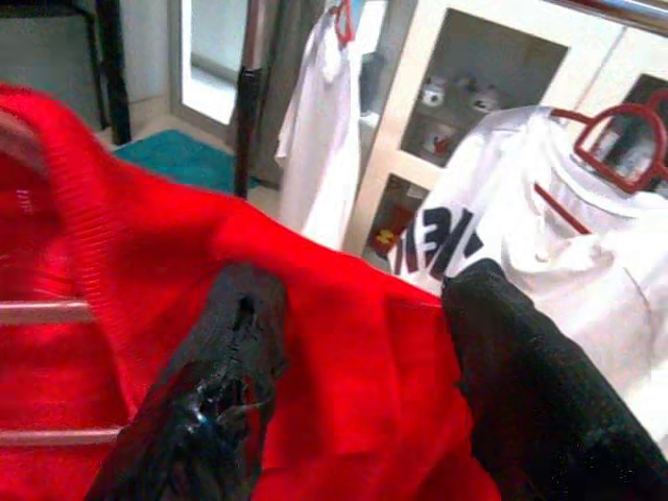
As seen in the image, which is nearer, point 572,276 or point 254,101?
point 572,276

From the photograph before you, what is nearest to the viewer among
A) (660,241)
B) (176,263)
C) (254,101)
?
(176,263)

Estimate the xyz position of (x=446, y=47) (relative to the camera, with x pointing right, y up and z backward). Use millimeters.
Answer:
(234, 410, -871)

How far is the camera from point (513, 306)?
77mm

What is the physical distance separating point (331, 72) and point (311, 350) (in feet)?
1.454

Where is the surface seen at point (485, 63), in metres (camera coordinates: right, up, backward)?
(0.309, 0.370, -0.853)

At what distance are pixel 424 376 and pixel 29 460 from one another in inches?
4.36

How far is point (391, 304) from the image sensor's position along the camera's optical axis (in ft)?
0.336

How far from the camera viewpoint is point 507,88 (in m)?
0.860

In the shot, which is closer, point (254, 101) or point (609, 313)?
point (609, 313)

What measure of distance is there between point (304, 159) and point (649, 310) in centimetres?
42.0

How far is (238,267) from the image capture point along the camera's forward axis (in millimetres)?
87

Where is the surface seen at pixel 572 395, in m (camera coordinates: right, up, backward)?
(0.034, -0.021, -0.060)

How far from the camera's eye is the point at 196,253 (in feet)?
0.301

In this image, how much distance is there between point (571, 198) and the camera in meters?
0.432

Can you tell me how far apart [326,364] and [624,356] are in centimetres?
38.1

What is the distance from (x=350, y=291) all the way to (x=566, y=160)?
42.8 cm

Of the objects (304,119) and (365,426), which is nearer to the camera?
(365,426)

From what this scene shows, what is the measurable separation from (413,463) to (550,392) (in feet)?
0.203

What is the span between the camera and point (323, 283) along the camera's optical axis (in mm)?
96

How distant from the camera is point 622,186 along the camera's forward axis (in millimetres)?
388

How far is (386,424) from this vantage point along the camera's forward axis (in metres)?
0.108

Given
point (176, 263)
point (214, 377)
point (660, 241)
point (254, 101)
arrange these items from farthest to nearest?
point (254, 101)
point (660, 241)
point (176, 263)
point (214, 377)
